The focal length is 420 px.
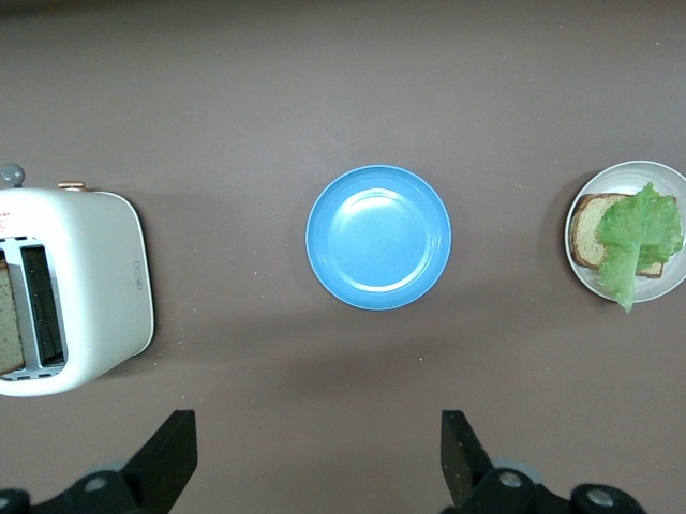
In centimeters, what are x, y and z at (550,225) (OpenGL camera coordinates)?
(29.4, 5.2, -59.5)

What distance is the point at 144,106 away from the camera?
56.7 centimetres

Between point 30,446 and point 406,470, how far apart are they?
0.564 meters

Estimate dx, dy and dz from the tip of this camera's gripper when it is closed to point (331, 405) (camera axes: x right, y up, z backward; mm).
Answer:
(-11, -152, -451)

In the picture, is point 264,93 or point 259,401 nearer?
point 264,93

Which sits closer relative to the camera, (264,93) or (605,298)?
(264,93)

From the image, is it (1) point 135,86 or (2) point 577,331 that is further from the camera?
(2) point 577,331

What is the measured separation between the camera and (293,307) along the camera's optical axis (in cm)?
60.0

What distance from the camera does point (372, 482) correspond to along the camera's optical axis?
0.629 metres

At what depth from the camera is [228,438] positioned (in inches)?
24.34

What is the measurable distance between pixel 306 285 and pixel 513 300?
30.4cm

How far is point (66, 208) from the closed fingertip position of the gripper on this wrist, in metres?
0.410

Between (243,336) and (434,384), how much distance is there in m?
0.290

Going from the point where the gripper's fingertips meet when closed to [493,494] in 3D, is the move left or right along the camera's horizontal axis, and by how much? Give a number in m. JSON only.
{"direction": "right", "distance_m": 0.046}

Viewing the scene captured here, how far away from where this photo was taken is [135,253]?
1.796 feet

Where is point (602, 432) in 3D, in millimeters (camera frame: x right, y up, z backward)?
(392, -261, -628)

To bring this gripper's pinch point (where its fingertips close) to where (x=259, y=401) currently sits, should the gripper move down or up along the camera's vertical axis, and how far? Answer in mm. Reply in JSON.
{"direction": "down", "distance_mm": 145}

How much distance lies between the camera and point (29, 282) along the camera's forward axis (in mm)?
436

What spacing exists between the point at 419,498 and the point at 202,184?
570 mm

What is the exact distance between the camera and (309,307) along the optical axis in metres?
0.600

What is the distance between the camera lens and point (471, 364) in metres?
0.613

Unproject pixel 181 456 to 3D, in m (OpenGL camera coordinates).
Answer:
(-0.055, -0.065, -0.137)

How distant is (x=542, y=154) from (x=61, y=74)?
674 millimetres

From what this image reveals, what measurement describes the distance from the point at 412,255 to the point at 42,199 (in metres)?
0.440

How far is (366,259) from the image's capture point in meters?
0.586
